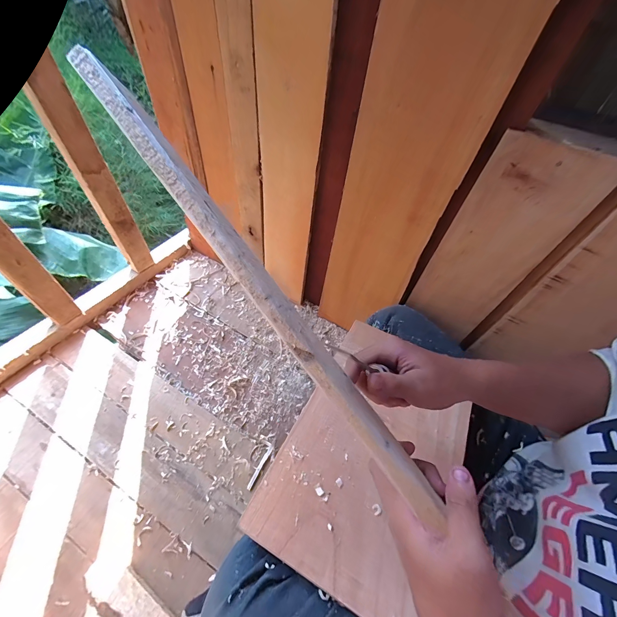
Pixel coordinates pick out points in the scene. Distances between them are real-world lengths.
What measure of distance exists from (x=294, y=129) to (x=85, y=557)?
74.1cm

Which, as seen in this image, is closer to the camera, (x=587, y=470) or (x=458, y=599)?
(x=458, y=599)

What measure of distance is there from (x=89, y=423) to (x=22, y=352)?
212 millimetres

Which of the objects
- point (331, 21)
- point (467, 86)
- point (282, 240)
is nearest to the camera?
point (467, 86)

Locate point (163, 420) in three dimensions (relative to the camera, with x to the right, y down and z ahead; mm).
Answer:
(-286, 222, 575)

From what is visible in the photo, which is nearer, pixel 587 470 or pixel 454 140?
pixel 587 470

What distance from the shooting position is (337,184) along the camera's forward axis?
1.614ft

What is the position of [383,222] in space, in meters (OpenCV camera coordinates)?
(0.126, -0.145, 0.489)

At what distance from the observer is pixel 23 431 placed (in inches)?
21.25

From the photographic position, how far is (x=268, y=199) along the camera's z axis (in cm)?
59.0

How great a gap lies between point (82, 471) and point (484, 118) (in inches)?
31.45

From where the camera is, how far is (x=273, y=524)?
307 millimetres

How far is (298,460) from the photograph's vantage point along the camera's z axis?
0.349 meters

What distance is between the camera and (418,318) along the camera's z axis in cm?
53.1

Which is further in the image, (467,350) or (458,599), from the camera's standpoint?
(467,350)

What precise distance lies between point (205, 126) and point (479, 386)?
61.7 centimetres

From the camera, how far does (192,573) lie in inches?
17.54

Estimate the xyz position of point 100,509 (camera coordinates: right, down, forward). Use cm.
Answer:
(-34.8, 33.6, 48.7)

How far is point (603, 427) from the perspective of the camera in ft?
0.845

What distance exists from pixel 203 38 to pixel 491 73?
0.419 m

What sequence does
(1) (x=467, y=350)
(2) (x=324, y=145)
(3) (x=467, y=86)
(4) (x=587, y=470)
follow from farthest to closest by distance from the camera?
(1) (x=467, y=350), (2) (x=324, y=145), (3) (x=467, y=86), (4) (x=587, y=470)

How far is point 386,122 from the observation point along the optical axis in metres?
0.400

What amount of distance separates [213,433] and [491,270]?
56.9 cm
